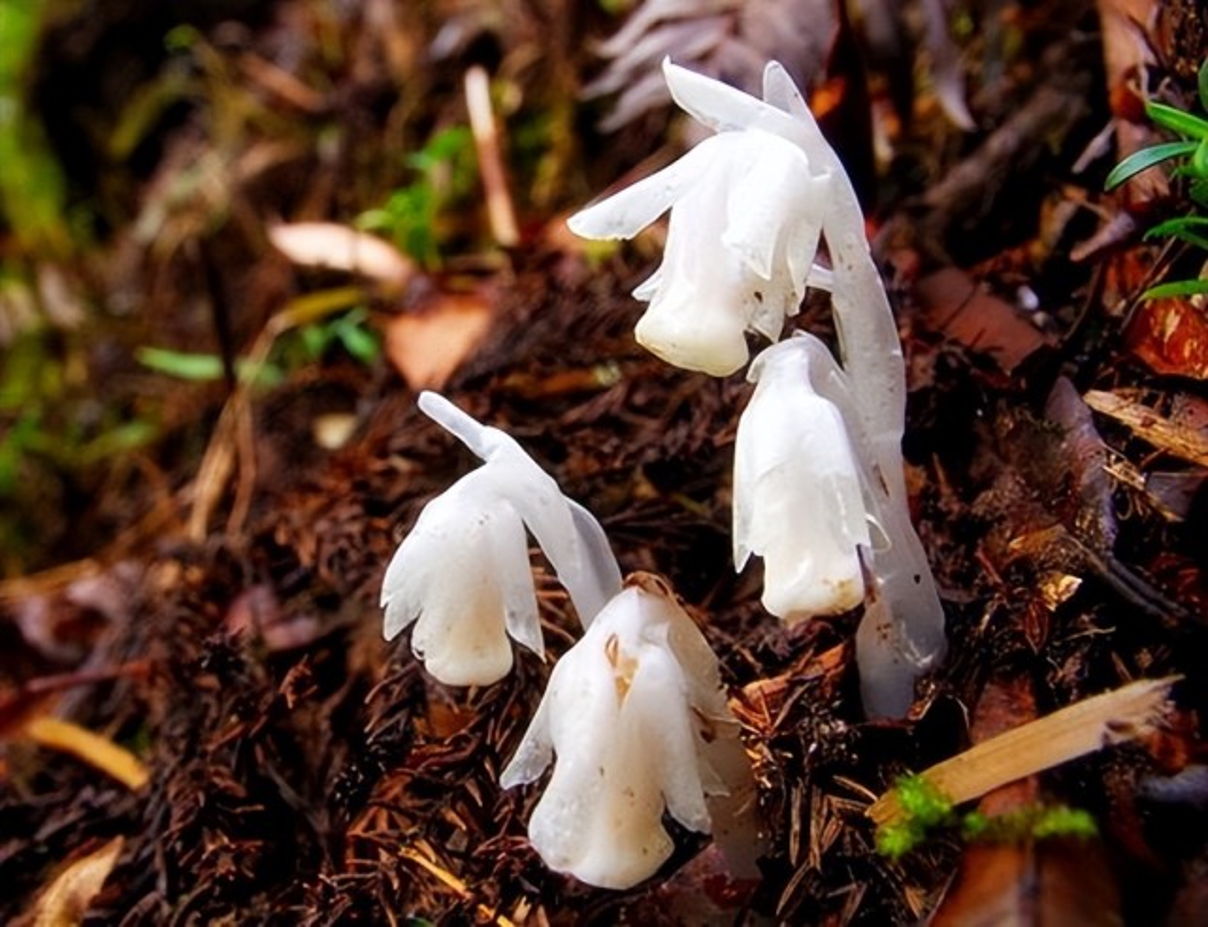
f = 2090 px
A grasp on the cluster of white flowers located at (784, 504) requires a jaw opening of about 6.0cm.
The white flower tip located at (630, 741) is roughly 2.4cm across.
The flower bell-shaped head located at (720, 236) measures 2.7cm across.
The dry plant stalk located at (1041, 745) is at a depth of 22.9cm.
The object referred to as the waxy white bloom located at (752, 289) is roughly 7.4cm long.
